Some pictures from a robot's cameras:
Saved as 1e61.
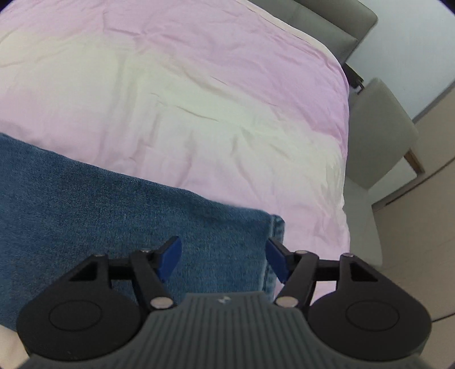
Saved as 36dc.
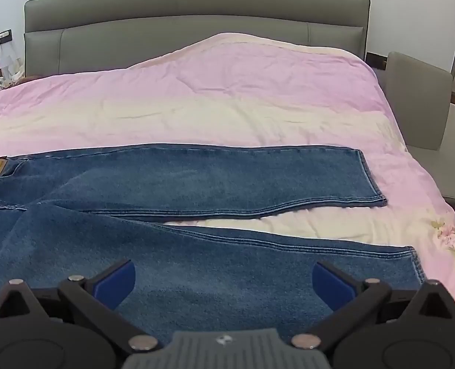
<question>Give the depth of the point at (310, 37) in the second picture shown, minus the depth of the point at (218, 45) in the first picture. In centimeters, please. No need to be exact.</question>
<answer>81</answer>
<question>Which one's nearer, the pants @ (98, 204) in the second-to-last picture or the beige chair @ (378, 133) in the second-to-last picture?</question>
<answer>pants</answer>
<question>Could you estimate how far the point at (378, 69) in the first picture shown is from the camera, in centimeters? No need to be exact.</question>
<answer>84</answer>
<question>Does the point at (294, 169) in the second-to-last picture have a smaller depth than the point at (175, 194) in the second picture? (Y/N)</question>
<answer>Y</answer>
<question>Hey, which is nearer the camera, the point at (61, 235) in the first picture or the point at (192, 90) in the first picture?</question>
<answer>point at (61, 235) in the first picture</answer>
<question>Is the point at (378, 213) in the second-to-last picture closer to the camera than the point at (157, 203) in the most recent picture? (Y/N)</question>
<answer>N</answer>
